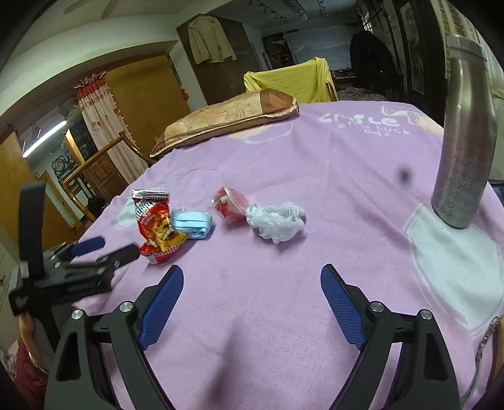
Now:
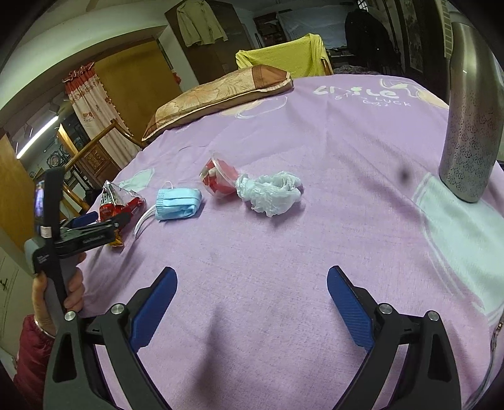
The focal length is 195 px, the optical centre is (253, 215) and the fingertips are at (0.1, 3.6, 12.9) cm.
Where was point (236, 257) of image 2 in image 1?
[244, 278]
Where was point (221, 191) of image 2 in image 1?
[231, 217]
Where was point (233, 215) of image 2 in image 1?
[242, 240]
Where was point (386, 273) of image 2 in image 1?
[376, 294]
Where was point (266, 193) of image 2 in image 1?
[274, 223]
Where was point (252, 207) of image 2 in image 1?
[260, 234]
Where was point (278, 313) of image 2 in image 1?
[281, 327]
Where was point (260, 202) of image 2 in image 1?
[267, 230]
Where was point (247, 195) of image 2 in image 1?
[255, 222]
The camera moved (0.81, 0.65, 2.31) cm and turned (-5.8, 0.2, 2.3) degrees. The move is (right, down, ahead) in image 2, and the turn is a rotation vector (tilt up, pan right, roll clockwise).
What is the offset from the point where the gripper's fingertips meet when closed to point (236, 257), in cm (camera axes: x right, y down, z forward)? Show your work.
Match in image 1: (244, 278)
Lens distortion: too large to triangulate
Depth ~ 17.4 cm
Right of the camera ~ -1.5 cm
Down from the camera ~ 3.9 cm
Offset = (right, down, depth) - fingertips = (-1.5, 3.9, 17.4) - (0.1, 3.6, 12.9) = (-1.6, 0.3, 4.5) cm
If I closed now, would that point be between the fingertips? no
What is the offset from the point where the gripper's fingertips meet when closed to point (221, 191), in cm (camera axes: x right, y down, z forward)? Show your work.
Match in image 1: (231, 217)
Lens distortion: small
With the camera's turn undone = (231, 217) rotated by (5.8, -0.2, -2.3) degrees = (230, 198)
Shift in x = 230 - 221 = 9 px, too small to triangulate
Depth ~ 22.1 cm
Right of the camera = (x - centre x) * depth / focal length = (221 - 253) * 22.1 / 195 = -3.6 cm
Down from the camera = (y - centre y) * depth / focal length = (191 - 215) * 22.1 / 195 = -2.7 cm
Offset = (right, down, depth) - fingertips = (-3.6, -2.7, 22.1) - (0.1, 3.6, 12.9) = (-3.7, -6.3, 9.2) cm
If I closed now, would that point be between the fingertips? no
